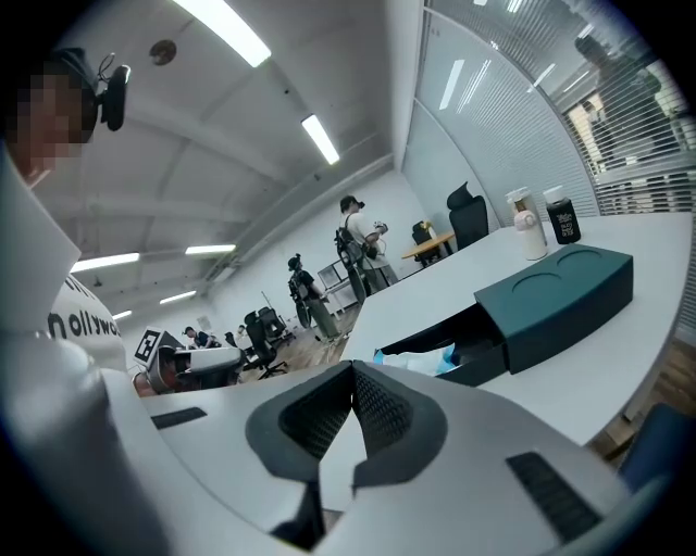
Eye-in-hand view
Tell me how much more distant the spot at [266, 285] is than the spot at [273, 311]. ~79 cm
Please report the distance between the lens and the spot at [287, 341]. ~420 cm
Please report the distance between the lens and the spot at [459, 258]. ~76 cm
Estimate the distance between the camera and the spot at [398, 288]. ~91 cm
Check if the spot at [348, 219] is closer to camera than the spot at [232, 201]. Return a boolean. True
